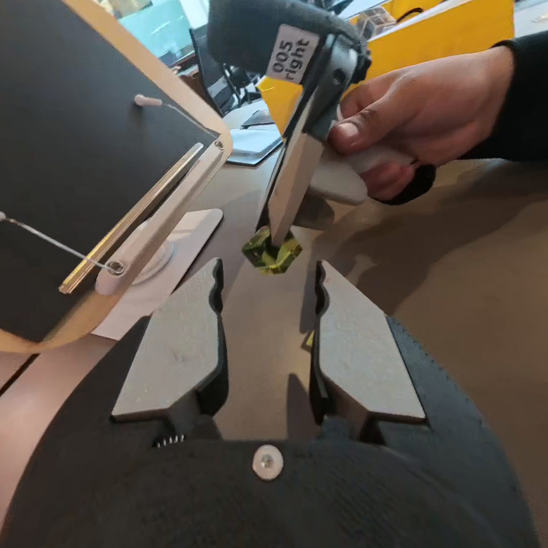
(1) Give the depth of the spot at pixel (240, 274) relative to the camera.
Solution: about 27.9 cm
(2) Give the depth of the spot at pixel (153, 125) relative to the camera.
Solution: about 27.7 cm
(3) Give the depth of the spot at pixel (225, 187) relative to the camera.
Solution: about 44.7 cm
(4) Give the depth of the spot at pixel (104, 544) relative to the camera.
Solution: about 3.8 cm
